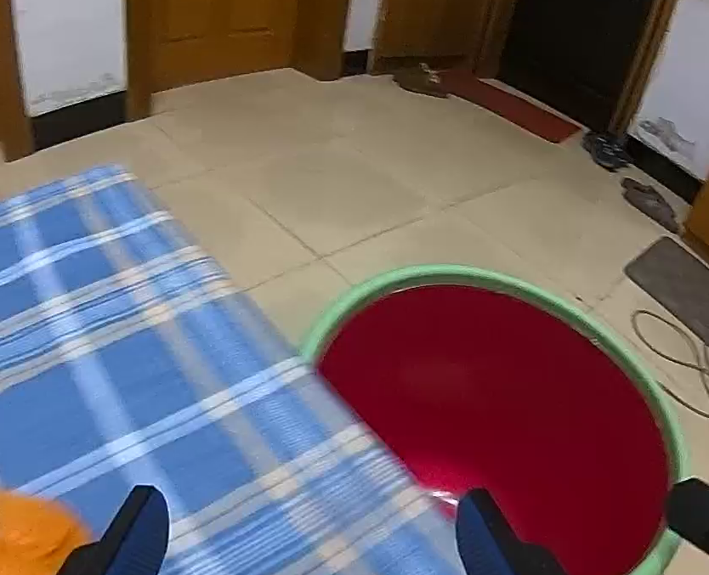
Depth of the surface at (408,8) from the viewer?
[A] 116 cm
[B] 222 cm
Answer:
B
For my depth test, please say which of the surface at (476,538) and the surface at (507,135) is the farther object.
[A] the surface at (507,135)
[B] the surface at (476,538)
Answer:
A
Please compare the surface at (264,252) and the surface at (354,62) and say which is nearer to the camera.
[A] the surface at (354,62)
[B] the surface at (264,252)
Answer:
B
